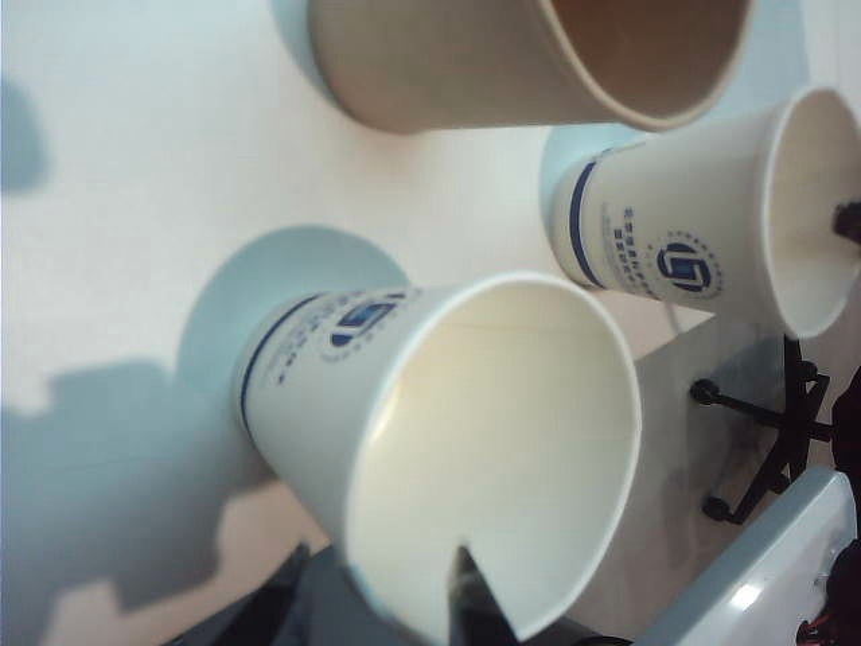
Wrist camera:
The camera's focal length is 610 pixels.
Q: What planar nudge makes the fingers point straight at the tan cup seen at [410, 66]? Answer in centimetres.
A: right by 0.1 cm, then up by 6.3 cm
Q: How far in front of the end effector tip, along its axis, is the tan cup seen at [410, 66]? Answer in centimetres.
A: ~8.6 cm
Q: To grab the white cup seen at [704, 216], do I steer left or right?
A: right
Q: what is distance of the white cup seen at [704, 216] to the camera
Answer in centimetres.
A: ~17.7 cm
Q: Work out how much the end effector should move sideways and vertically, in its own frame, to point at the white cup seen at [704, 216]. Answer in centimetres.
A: right by 8.4 cm, then up by 2.1 cm
